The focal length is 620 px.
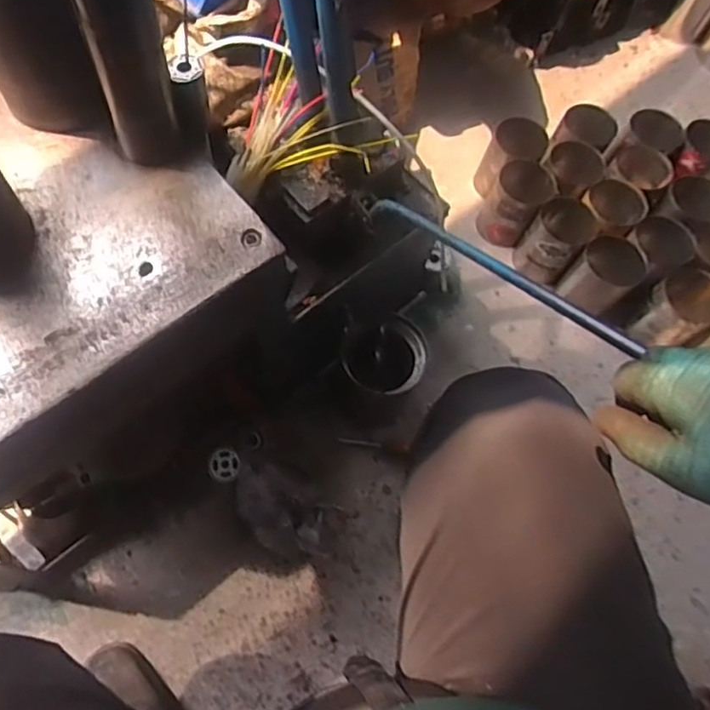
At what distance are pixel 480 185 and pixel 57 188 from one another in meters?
0.785

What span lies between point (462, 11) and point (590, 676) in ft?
3.352

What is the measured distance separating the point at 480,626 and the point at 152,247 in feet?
1.379

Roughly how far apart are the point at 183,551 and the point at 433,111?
3.197 ft

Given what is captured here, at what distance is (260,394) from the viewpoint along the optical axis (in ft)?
3.030

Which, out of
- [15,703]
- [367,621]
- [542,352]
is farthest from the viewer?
[542,352]

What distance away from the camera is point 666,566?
96.0 cm

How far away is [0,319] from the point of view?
0.524 meters

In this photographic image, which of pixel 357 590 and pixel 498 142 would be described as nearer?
pixel 357 590

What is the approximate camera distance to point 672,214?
1083 mm

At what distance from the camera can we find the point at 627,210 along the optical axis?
1092 millimetres

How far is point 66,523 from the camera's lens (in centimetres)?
85.5

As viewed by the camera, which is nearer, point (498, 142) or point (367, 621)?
point (367, 621)

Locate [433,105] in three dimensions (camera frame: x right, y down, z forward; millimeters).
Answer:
(162, -527, 1299)

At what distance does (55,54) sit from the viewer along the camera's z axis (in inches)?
20.59

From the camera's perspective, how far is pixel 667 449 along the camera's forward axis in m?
0.398

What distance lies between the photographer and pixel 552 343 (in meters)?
1.066

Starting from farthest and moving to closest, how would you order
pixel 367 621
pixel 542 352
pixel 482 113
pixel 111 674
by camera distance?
pixel 482 113 → pixel 542 352 → pixel 367 621 → pixel 111 674

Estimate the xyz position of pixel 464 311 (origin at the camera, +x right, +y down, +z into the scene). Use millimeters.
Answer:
(180, -78, 1085)

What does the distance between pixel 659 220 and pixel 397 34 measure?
0.539 meters

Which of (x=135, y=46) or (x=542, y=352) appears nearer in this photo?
(x=135, y=46)

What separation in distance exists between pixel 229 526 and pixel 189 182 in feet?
1.722

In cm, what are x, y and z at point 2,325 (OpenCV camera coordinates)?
(-31.7, -2.6, 52.3)
